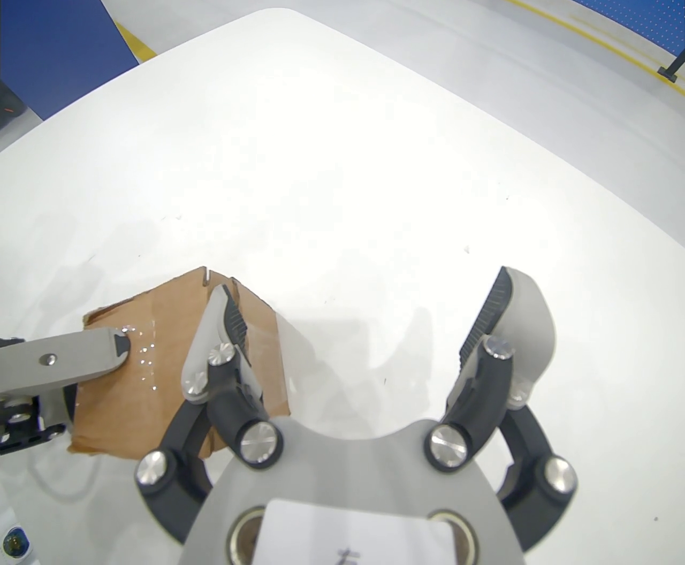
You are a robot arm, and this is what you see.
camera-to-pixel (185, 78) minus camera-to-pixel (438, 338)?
12.5 centimetres
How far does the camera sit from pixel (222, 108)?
31.1 centimetres
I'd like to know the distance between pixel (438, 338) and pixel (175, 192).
29.3 centimetres
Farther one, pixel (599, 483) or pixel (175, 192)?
pixel (175, 192)
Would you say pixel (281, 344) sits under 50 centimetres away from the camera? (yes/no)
yes
